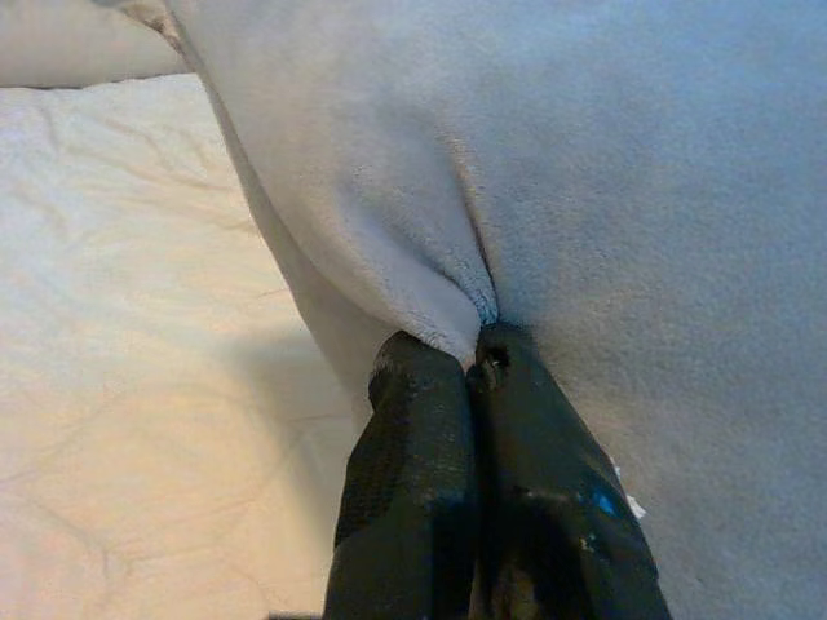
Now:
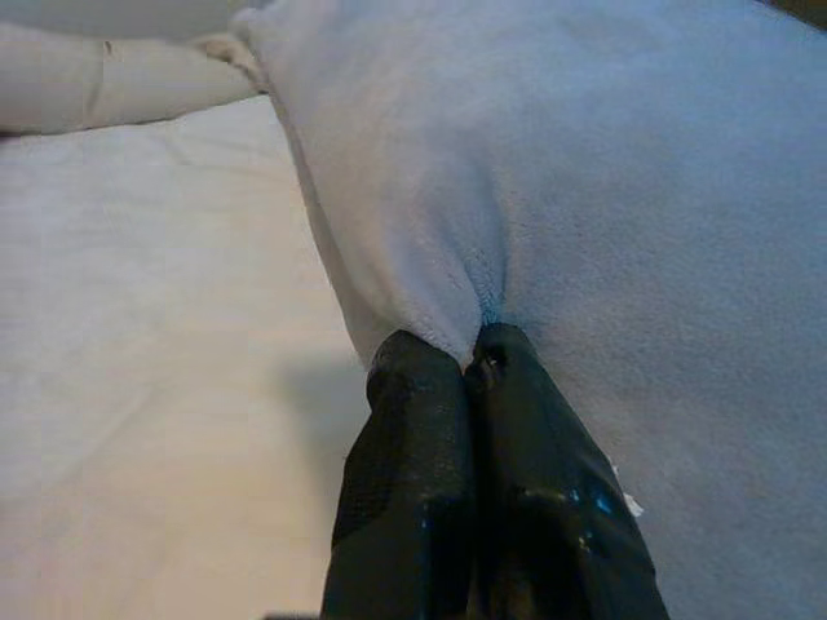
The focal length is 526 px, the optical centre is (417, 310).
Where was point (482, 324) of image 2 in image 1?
moved
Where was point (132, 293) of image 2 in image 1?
out of view
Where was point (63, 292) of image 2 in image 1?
out of view
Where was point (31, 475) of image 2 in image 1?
out of view
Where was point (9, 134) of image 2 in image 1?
out of view
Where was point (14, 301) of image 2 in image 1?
out of view
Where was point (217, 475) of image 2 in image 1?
out of view
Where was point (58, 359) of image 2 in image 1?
out of view
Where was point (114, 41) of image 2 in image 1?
out of view
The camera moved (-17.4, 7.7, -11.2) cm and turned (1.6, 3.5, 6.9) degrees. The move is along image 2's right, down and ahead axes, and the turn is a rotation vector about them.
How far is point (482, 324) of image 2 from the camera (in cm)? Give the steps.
Same point in image 1: it moved, so can't triangulate
Depth by eye ≈ 8.9 cm
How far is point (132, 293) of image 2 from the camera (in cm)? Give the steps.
Same point in image 1: out of view, so can't triangulate
Depth by eye ≈ 48.5 cm
